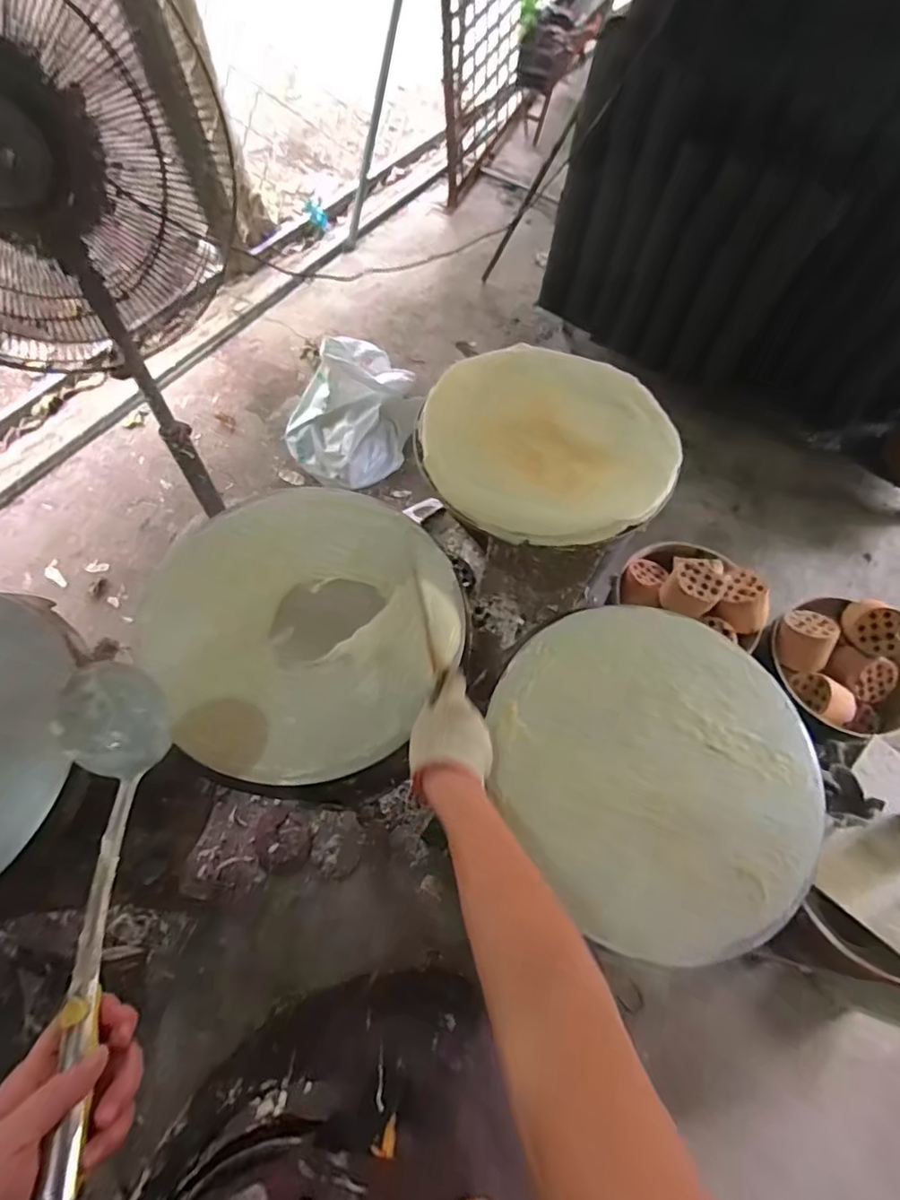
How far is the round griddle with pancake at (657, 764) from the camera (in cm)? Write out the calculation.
Edge pixels: (659, 610), (659, 967)
True size ≈ 41.3 cm
Size in the image = 967 - 610 = 357 px
Focal length ≈ 550 px
Depth = focal length × true size / size in the image = 550 × 41.3 / 357 = 63.6 cm
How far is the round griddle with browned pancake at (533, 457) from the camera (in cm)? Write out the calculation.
Edge pixels: (418, 445), (682, 445)
True size ≈ 38.9 cm
Size in the image = 682 - 418 = 264 px
Depth = focal length × true size / size in the image = 550 × 38.9 / 264 = 81.0 cm
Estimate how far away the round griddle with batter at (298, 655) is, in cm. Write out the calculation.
Edge pixels: (131, 638), (465, 636)
True size ≈ 41.1 cm
Size in the image = √((465 - 131)² + (638 - 636)²) = 334 px
Depth = focal length × true size / size in the image = 550 × 41.1 / 334 = 67.7 cm
